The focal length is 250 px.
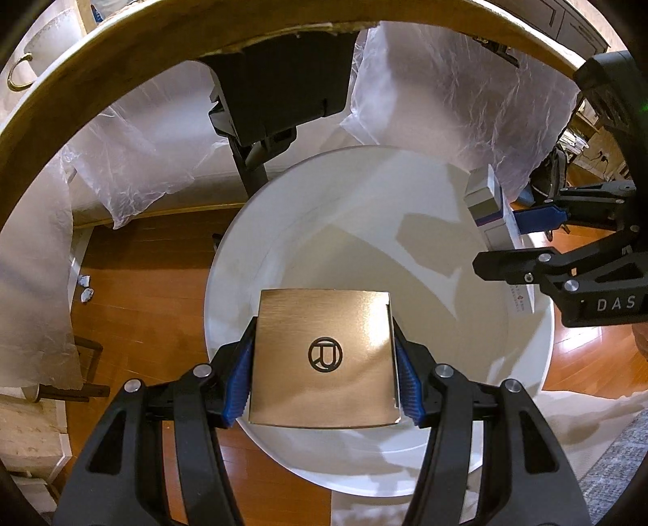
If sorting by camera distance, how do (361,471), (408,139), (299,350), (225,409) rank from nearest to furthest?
(225,409) < (299,350) < (361,471) < (408,139)

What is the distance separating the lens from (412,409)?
0.071 m

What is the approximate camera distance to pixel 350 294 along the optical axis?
0.363 feet

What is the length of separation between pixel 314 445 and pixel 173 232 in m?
1.219

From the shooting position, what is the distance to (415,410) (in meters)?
0.068

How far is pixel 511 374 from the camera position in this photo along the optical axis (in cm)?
15.6

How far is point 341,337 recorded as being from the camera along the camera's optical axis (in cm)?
10.0

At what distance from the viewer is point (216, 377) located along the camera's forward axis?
74mm

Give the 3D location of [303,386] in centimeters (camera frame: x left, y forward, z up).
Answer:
(0.7, 8.9, -4.7)

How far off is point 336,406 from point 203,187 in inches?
26.14

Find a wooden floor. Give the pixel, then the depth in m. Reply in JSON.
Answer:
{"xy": [141, 263], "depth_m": 1.029}

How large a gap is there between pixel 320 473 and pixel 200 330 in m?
0.931

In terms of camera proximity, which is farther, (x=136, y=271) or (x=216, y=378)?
(x=136, y=271)

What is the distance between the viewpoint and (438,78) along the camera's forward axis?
30.7 cm

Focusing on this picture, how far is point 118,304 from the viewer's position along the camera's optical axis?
0.945 m

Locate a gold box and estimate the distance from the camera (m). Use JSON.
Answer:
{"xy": [324, 356], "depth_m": 0.095}

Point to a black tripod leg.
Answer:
(251, 161)

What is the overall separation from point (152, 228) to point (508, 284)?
1.423 metres

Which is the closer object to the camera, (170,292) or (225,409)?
(225,409)

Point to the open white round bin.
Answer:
[405, 182]

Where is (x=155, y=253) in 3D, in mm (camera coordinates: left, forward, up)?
(832, 1044, 55)
